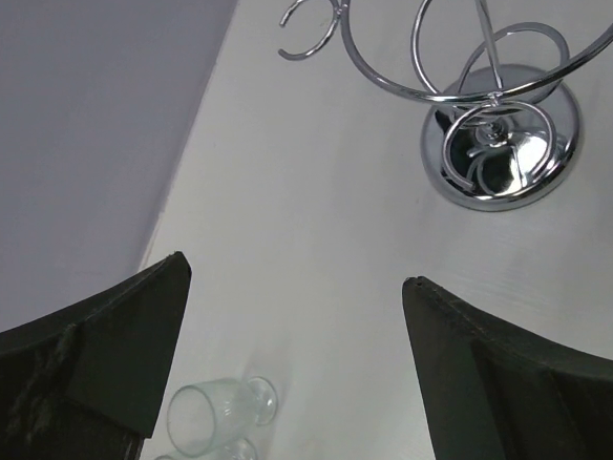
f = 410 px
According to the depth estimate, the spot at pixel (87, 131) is 524 mm from the camera.
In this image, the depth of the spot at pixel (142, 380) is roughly 112 mm.
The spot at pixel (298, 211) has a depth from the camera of 515 mm.
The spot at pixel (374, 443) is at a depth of 417 mm.
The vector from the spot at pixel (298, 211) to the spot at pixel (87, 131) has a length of 289 mm.
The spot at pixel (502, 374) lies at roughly 75 mm from the camera.
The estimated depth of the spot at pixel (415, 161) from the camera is 450 mm.
